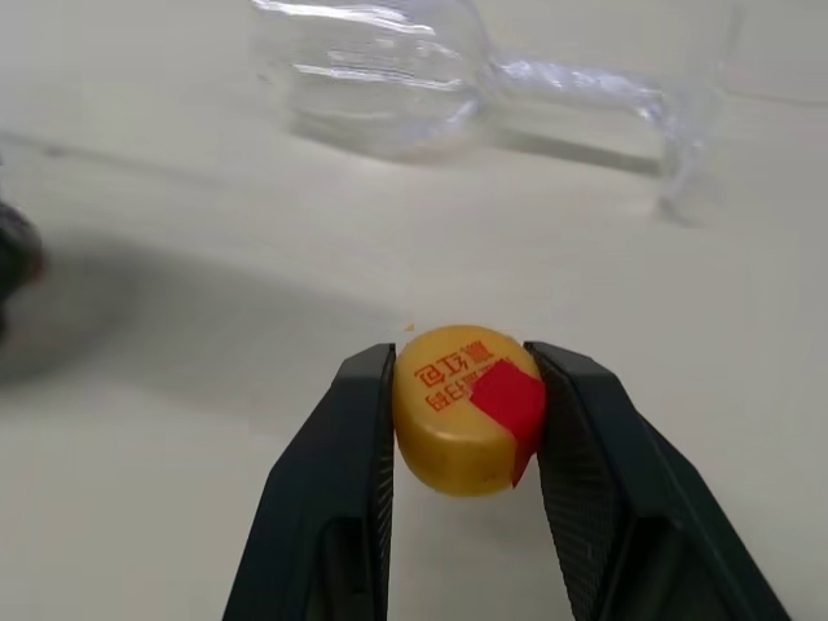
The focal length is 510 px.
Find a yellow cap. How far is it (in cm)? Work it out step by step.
Pixel: (459, 408)
Edges: (468, 325), (468, 496)
Size in pixels = 496 - 325 = 171 px
True size ≈ 2.9 cm
Depth = focal length × true size / size in pixels = 510 × 2.9 / 171 = 8.6 cm
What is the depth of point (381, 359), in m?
0.09
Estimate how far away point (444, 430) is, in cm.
7.8
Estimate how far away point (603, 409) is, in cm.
7.1
